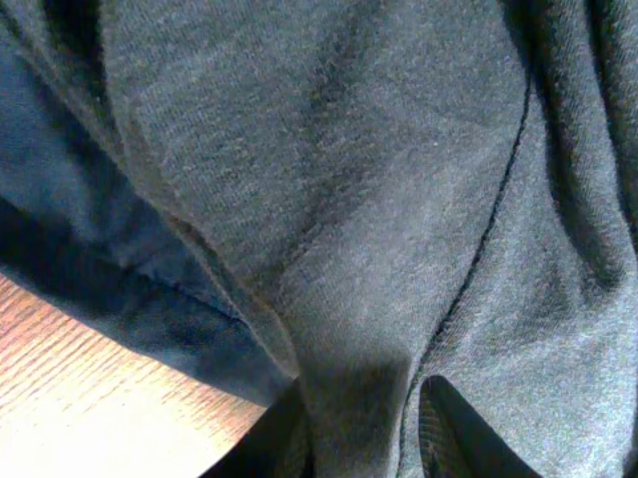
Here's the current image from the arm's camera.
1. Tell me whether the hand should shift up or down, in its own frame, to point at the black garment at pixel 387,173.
You'd move up.
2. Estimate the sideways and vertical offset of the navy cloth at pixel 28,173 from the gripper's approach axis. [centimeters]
It's 8.8 cm to the left and 4.1 cm up.
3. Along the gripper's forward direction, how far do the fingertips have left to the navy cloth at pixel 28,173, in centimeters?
3.4 cm from the fingertips.
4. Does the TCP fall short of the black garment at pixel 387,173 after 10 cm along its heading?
No
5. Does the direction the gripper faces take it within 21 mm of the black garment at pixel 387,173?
No
